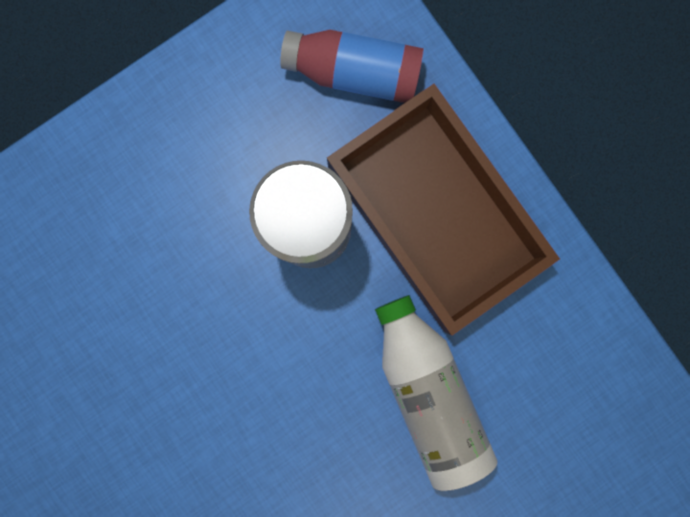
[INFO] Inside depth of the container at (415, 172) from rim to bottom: 3 centimeters
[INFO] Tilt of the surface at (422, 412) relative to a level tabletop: 29 deg
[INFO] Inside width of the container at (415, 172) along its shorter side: 9 centimeters
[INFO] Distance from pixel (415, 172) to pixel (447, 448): 22 centimeters
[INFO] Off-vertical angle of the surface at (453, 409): 69 deg
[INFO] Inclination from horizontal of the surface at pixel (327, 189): 0 deg
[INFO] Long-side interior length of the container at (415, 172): 15 centimeters
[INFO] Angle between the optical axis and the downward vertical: 3 deg
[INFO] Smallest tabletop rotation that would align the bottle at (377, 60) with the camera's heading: 78 deg
